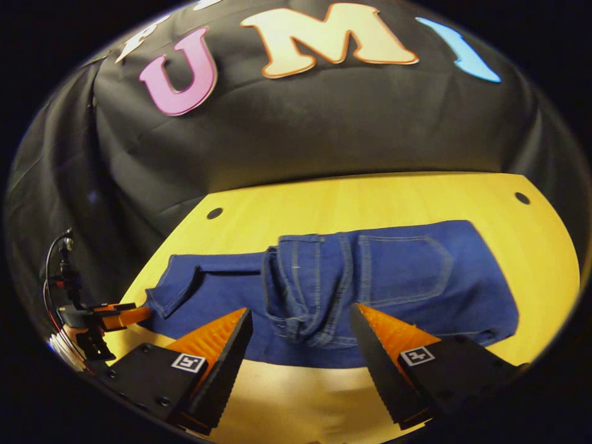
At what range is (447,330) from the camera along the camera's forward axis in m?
0.136

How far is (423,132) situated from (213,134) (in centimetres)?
56.0

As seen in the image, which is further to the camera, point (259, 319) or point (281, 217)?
point (281, 217)

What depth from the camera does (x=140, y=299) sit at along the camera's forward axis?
1.064ft

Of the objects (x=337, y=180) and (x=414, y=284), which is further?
(x=337, y=180)

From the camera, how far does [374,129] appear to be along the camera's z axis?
0.404 meters

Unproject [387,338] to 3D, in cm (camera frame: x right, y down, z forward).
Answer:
(5.2, 7.5, 8.4)

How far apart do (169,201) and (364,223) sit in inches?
27.52

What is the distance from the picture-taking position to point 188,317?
0.243 meters

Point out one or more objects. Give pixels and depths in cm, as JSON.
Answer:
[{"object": "cuffs", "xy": [168, 290], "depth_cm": 29.5}]

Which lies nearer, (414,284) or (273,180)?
(414,284)

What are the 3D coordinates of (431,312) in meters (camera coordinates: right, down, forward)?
(0.157, 0.118, 0.165)

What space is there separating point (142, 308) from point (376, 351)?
39.9cm

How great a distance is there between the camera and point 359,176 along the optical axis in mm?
525

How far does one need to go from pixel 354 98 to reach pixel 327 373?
0.561m

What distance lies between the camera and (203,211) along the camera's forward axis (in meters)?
0.600

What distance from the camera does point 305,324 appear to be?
196 mm

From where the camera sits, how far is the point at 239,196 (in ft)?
2.011
